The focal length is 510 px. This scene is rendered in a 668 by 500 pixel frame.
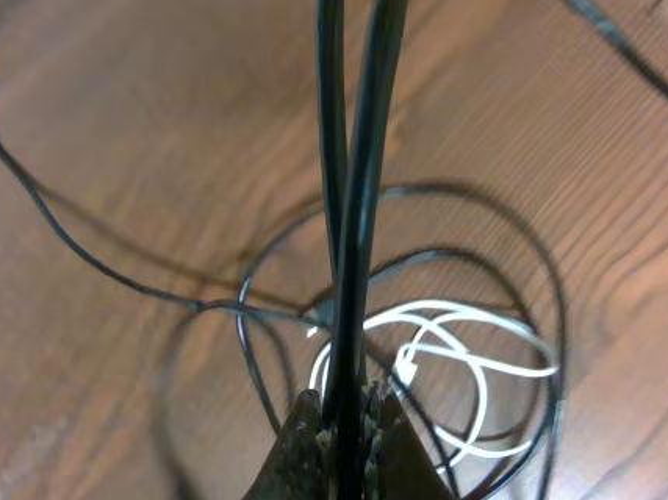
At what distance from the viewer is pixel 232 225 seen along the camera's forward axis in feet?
1.120

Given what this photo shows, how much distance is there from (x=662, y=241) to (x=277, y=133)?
0.257 meters

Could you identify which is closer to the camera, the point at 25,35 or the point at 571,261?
the point at 571,261

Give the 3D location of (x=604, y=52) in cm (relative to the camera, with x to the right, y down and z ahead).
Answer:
(18.0, -13.1, 33.6)

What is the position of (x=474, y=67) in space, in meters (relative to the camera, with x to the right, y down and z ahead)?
(0.095, -0.123, 0.342)

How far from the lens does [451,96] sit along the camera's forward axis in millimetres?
341

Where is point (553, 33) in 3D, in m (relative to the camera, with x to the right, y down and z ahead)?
(0.147, -0.146, 0.341)

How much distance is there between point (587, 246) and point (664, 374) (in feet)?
0.294

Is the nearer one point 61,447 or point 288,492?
point 288,492

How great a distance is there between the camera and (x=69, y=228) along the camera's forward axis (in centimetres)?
35.0

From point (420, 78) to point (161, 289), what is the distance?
225mm

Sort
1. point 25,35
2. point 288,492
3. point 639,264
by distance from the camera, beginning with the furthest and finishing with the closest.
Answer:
1. point 25,35
2. point 639,264
3. point 288,492

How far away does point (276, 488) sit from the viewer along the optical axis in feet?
0.200

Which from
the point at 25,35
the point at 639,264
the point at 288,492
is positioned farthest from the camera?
the point at 25,35

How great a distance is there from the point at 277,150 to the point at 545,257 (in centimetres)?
18.8

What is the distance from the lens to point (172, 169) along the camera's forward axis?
1.148ft

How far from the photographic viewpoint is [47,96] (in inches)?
14.36

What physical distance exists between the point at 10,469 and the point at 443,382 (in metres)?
0.291

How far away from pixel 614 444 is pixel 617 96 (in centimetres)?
22.1

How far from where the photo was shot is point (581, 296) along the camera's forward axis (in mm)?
317

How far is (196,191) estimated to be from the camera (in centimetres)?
34.6

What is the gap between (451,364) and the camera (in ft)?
1.043
